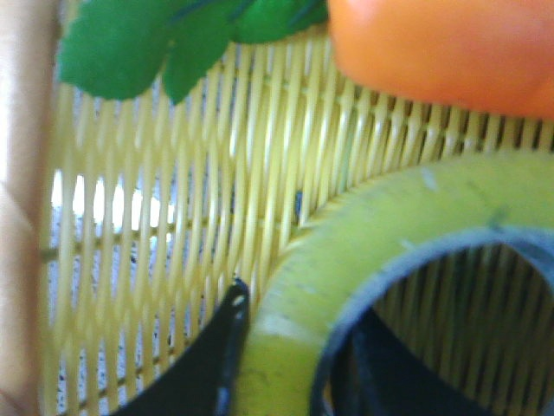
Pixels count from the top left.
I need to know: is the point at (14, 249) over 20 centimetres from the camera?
no

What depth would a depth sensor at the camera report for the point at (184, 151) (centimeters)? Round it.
Approximately 12 centimetres.

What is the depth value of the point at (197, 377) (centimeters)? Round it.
Roughly 7 centimetres.

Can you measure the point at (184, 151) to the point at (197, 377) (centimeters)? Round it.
Straight line: 6 centimetres.

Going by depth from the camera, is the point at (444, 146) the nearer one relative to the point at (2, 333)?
no

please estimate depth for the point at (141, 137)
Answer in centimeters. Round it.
That's 11 centimetres.

